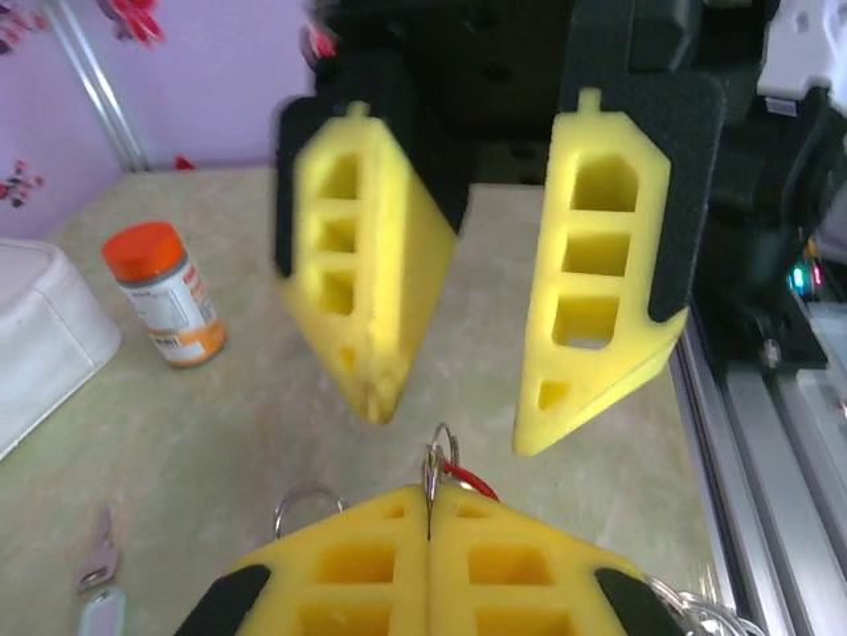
1. how far is the orange cap @ column 143, row 249 from the bottle @ column 172, row 318 in real life
Use cm. Round it. Spell it out.
Six centimetres.
2. Report the depth value at the orange cap. Use cm. Round it. Spell it out.
Thirty-six centimetres.
3. Judging by the image, how wide do you think the bottle is? Use cm. Round it. Spell it out.
Five centimetres.
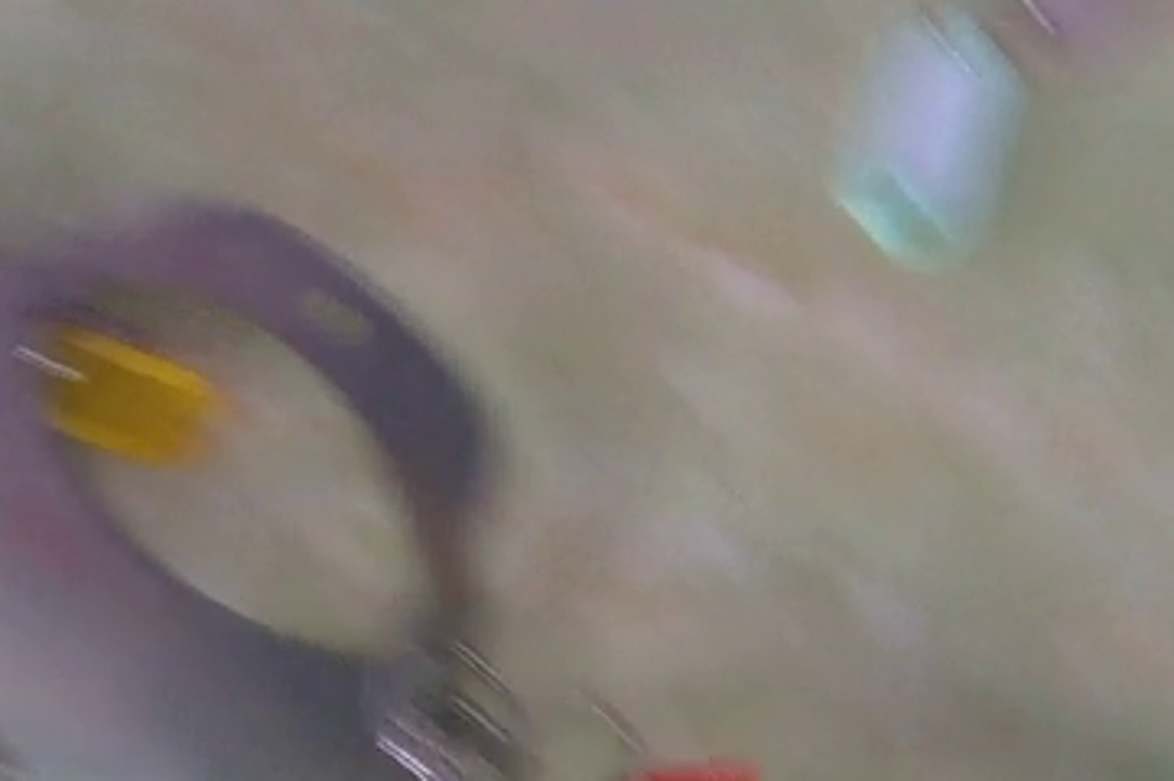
4. Report the depth value at the yellow key. Use cm. Round it. Spell it out.
Twenty-eight centimetres.
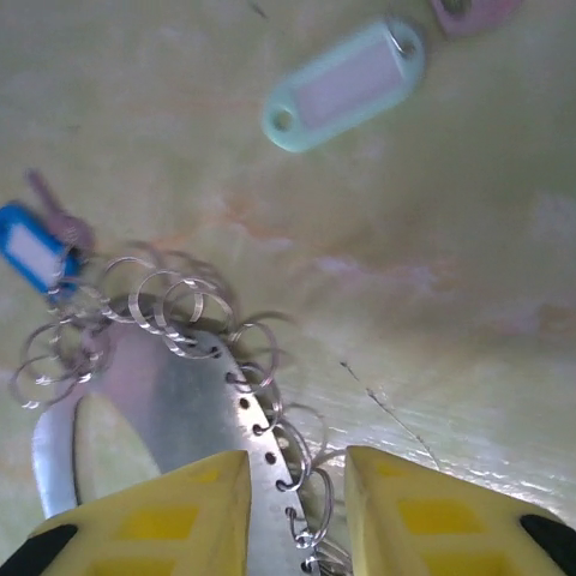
5. Report the depth value at the mint tag @ column 346, row 84. Use cm. Round it. Spell it out.
Thirteen centimetres.
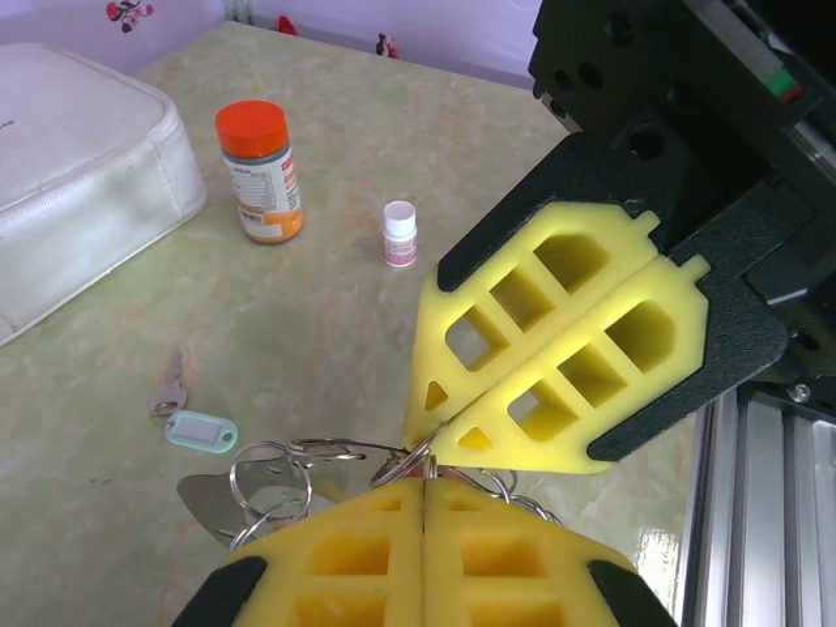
6. Report the depth value at the pale blue-green tag. Use cm. Round it. Spell it out.
Thirty-three centimetres.
